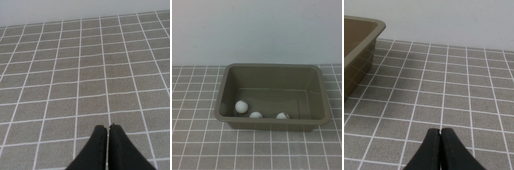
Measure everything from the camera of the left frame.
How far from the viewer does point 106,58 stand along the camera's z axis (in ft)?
1.31

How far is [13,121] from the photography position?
308 millimetres

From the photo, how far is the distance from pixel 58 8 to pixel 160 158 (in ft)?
1.39

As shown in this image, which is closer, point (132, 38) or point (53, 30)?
point (132, 38)

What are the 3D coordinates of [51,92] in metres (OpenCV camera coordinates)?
(-0.053, 0.012, 0.344)

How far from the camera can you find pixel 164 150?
24.5cm

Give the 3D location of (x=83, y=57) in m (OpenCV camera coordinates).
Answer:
(-0.004, -0.053, 0.411)

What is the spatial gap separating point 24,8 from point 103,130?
0.49m

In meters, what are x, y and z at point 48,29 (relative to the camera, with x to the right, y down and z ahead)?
(-0.085, -0.129, 0.511)

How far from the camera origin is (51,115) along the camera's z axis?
308mm

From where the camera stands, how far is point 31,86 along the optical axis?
0.36m

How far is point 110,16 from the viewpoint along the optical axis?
0.54 m

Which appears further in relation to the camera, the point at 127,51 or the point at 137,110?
the point at 127,51

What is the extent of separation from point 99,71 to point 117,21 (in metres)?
0.20

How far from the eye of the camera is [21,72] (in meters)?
0.39

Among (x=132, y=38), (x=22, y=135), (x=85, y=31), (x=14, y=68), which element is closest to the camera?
(x=22, y=135)

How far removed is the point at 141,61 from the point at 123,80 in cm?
6.3

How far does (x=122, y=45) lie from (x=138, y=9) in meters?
0.16

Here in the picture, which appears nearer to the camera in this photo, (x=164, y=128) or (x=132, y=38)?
(x=164, y=128)

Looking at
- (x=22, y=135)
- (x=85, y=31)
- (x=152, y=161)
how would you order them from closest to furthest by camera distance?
(x=152, y=161) < (x=22, y=135) < (x=85, y=31)

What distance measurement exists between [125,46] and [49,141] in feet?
0.80

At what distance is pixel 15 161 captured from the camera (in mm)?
260

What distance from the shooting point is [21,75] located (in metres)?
0.39
